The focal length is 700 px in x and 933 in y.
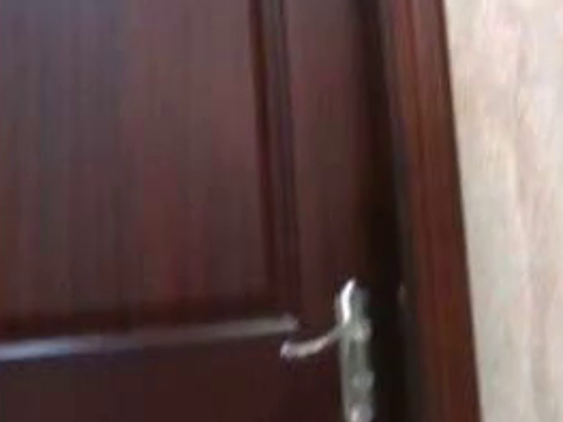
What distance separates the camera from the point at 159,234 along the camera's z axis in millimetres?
921

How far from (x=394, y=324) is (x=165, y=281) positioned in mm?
301

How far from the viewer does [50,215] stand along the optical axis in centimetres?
91.0

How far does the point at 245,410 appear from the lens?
35.48 inches

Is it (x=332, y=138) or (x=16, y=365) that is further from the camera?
(x=332, y=138)

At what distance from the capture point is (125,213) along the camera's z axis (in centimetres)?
92.0

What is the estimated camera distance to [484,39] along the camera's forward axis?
898 millimetres

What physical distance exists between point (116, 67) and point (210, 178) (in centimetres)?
17.3

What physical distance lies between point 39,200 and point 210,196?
0.743ft

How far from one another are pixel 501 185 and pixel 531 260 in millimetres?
77

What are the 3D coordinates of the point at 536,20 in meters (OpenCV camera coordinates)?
(0.324, -0.182, 0.907)

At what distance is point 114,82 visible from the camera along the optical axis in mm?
942

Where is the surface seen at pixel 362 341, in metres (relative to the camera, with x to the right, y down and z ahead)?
(0.104, 0.129, 0.916)

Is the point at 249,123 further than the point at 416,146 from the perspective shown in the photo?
Yes

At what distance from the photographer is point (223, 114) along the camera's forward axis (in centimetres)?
95.0

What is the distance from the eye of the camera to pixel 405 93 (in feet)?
2.864

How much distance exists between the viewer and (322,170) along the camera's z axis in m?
0.950

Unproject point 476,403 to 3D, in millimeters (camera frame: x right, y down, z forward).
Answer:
(225, 169, 819)

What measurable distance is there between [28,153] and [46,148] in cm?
2.3

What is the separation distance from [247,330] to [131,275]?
162 mm
